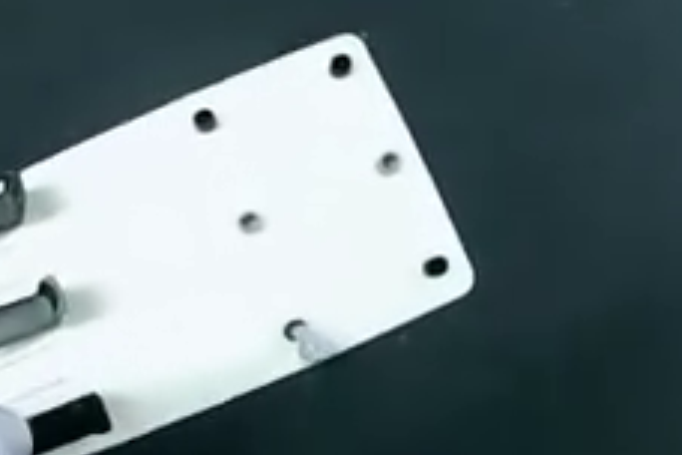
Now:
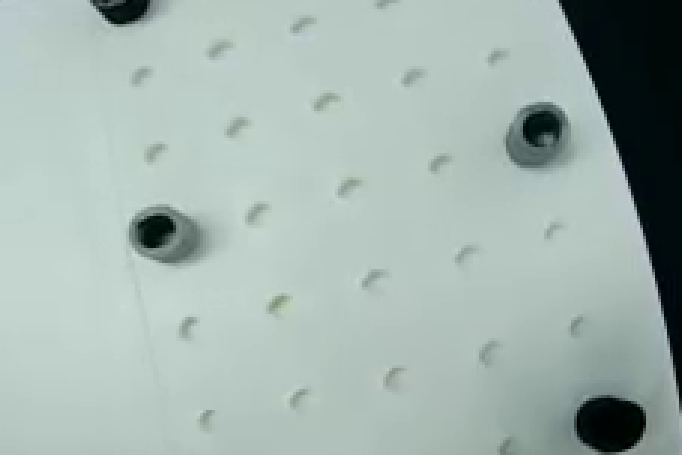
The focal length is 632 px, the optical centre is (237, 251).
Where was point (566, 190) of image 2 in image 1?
[404, 182]
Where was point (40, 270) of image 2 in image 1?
[191, 248]
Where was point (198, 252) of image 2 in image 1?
[263, 229]
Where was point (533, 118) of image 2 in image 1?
[387, 158]
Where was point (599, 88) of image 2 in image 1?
[415, 137]
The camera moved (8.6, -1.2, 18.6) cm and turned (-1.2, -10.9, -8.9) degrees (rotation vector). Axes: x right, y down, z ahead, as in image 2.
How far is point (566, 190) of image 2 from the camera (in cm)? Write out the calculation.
Match in image 1: (404, 182)
Lens distortion: too large to triangulate
Depth: about 11.9 cm
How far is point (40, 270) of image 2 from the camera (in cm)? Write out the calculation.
Match in image 1: (191, 248)
Lens distortion: too large to triangulate
Depth: about 14.3 cm
